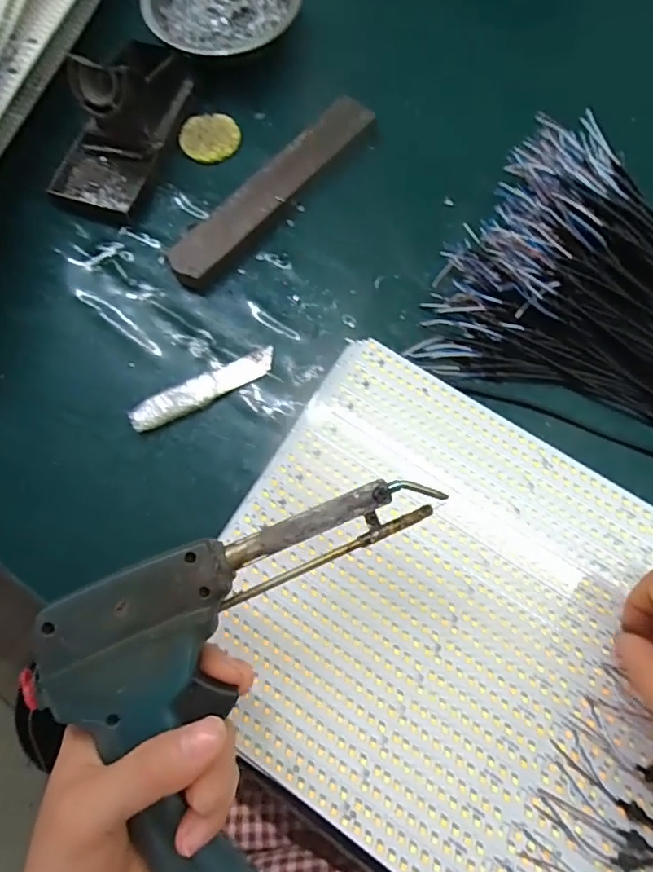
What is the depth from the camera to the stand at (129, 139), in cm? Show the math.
Opposite edges: (137, 42), (101, 211)
True size parallel to the image plane ≈ 13.1 cm
Size in the image = √((137 − 101)² + (211 − 42)²) = 173 px
Focal length ≈ 540 px
Depth = focal length × true size / size in the image = 540 × 13.1 / 173 = 40.9 cm
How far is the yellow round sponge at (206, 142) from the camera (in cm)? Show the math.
Opposite edges: (178, 138), (241, 138)
True size parallel to the image plane ≈ 5.2 cm
Size in the image = 241 − 178 = 63 px
Depth = focal length × true size / size in the image = 540 × 5.2 / 63 = 44.6 cm
